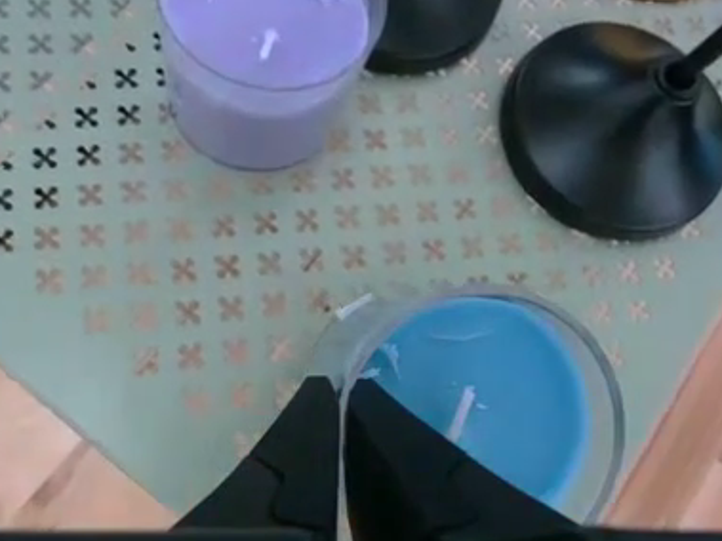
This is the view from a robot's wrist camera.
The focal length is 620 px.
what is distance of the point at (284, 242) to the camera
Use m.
0.163

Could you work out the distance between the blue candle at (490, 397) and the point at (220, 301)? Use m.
0.069

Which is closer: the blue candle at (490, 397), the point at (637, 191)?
blue candle at (490, 397)

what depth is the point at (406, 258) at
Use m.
0.170

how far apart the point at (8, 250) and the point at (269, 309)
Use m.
0.068

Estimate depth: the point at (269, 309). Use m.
0.158

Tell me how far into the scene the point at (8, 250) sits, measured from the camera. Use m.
0.146

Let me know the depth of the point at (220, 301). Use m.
0.155

